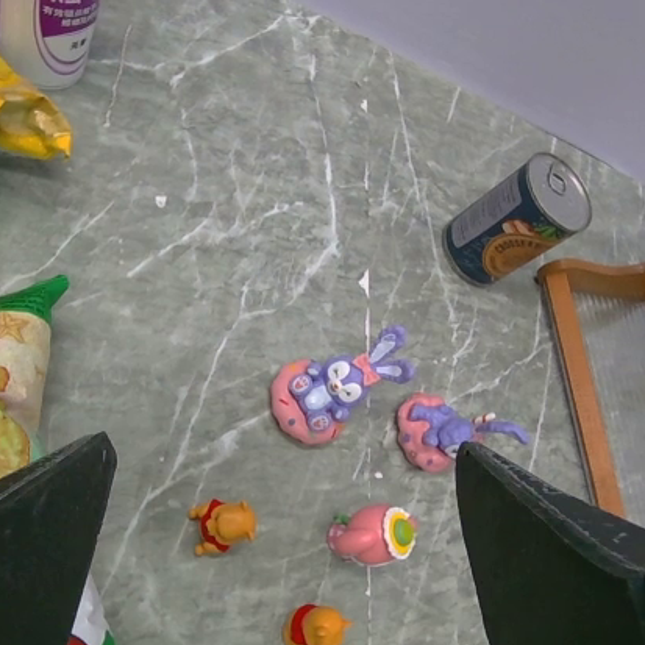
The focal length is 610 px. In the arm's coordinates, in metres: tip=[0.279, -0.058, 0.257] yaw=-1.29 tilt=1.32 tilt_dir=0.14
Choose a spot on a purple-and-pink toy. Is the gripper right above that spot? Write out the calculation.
Purple-and-pink toy: at (313, 394)
Where the gripper would land: (88, 554)
Offset right in the picture ≈ 0.127 m
Offset up in the picture ≈ 0.113 m
Picture right, in the arm's axes = (cos(yaw), sin(yaw)) = (cos(-1.29), sin(-1.29)) = (0.277, -0.961)
Picture up, in the arm's axes = (-sin(yaw), cos(yaw)) = (0.961, 0.277)
Move = offset right · picture right + offset up · picture up = 0.127 · (0.277, -0.961) + 0.113 · (0.961, 0.277) = (0.144, -0.091) m
New position = tip + move = (0.279, -0.058) + (0.144, -0.091) = (0.423, -0.149) m
Distance to move = √(0.144² + (-0.091)²) = 0.170 m
Lined up (within 0.02 m)? 0.170 ≥ 0.02, so no
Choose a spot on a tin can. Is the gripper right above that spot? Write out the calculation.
Tin can: at (538, 206)
Where the gripper would land: (88, 554)
Offset right in the picture ≈ 0.281 m
Offset up in the picture ≈ 0.276 m
Picture right, in the arm's axes = (cos(yaw), sin(yaw)) = (cos(-1.29), sin(-1.29)) = (0.277, -0.961)
Picture up, in the arm's axes = (-sin(yaw), cos(yaw)) = (0.961, 0.277)
Move = offset right · picture right + offset up · picture up = 0.281 · (0.277, -0.961) + 0.276 · (0.961, 0.277) = (0.343, -0.194) m
New position = tip + move = (0.279, -0.058) + (0.343, -0.194) = (0.622, -0.252) m
Distance to move = √(0.343² + (-0.194)²) = 0.394 m
Lined up (within 0.02 m)? 0.394 ≥ 0.02, so no
